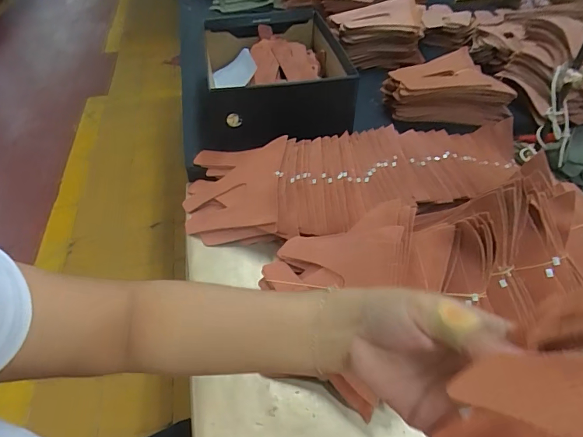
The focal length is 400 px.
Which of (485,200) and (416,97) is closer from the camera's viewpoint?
(485,200)

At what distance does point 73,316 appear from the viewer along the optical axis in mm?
289

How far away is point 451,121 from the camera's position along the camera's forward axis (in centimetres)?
74.6

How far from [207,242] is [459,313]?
1.470 ft

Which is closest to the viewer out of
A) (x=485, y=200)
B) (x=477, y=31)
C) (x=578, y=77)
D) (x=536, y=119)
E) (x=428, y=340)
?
(x=428, y=340)

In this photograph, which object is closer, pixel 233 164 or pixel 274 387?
pixel 274 387

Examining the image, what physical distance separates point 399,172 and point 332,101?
175mm

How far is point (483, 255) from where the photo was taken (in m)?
0.402

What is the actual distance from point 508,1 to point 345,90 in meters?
0.960

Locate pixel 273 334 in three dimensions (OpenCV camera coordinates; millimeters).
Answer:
(-13, 85, 296)

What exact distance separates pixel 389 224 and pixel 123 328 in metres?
0.272

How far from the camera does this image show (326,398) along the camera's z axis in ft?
1.457

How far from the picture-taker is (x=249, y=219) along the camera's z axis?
0.584 meters

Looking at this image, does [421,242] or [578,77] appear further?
[578,77]

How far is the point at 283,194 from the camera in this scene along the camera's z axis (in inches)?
23.14

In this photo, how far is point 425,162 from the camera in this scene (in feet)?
2.067

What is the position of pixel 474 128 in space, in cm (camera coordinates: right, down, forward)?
(33.7, -16.6, 74.3)

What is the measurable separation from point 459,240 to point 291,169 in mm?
278

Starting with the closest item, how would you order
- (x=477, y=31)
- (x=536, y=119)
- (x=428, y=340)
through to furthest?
(x=428, y=340) → (x=536, y=119) → (x=477, y=31)

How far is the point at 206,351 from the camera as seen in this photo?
317mm

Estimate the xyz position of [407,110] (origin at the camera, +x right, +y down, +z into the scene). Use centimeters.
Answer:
(21.1, -19.8, 73.7)

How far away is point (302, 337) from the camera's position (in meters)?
0.284

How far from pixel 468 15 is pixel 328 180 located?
748 mm
